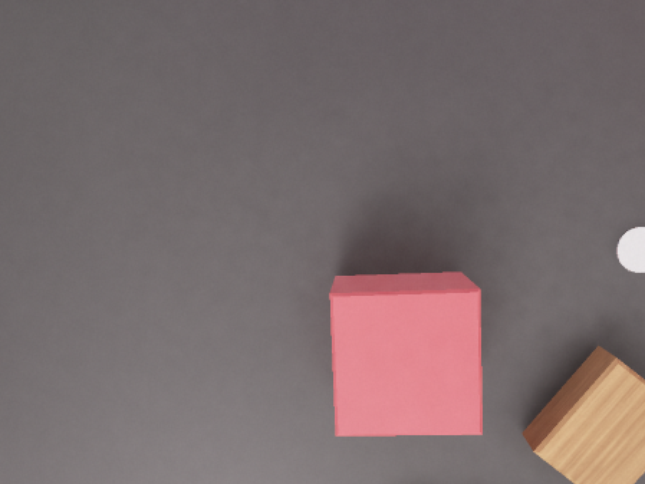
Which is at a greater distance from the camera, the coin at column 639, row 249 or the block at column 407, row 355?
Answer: My answer is the coin.
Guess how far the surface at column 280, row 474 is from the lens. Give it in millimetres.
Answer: Approximately 306 mm.
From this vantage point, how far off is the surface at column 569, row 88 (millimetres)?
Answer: The surface at column 569, row 88 sits about 287 mm away.
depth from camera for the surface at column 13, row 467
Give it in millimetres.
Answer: It's roughly 313 mm from the lens.
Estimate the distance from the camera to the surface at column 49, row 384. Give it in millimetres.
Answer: It's 309 mm away.
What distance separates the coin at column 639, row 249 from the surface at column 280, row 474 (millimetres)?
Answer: About 174 mm apart.
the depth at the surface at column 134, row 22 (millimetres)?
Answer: Roughly 295 mm.
